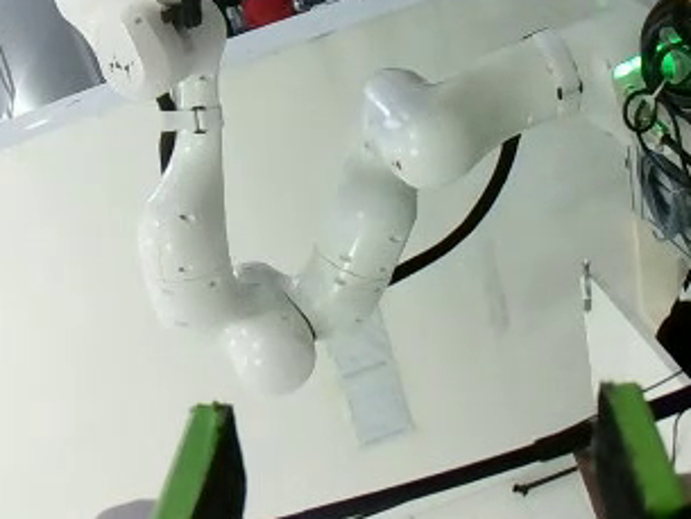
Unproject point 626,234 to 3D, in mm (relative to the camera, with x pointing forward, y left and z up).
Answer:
(2282, -811, 61)

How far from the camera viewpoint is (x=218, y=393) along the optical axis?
2.292 metres

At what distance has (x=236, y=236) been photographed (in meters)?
2.071

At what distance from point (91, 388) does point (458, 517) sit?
1.301 meters

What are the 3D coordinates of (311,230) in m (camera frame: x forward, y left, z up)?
(2.096, 0.087, 0.074)

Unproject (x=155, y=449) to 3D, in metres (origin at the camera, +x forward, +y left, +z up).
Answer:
(2.354, 0.561, -0.570)

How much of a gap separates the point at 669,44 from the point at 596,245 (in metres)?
1.494

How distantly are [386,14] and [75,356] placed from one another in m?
1.221

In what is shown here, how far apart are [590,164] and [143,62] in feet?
5.184

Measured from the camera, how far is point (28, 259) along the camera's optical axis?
6.551 feet

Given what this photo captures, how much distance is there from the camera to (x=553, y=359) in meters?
2.474

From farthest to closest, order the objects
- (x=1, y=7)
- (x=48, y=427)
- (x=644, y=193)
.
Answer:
1. (x=1, y=7)
2. (x=48, y=427)
3. (x=644, y=193)

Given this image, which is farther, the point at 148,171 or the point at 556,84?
the point at 148,171

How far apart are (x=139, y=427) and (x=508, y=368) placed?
43.63 inches

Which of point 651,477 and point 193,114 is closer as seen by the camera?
point 651,477

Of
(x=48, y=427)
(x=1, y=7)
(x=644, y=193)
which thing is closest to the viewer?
(x=644, y=193)

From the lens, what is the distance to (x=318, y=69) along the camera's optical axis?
190.3 cm

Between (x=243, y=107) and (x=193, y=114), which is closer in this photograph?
(x=193, y=114)

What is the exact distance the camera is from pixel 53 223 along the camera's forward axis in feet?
6.441

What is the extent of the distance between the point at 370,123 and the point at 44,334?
1.509 metres

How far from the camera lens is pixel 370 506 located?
2.339 feet

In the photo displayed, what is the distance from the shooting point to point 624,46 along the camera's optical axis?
90.9 cm

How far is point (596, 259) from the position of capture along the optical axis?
2.310 metres
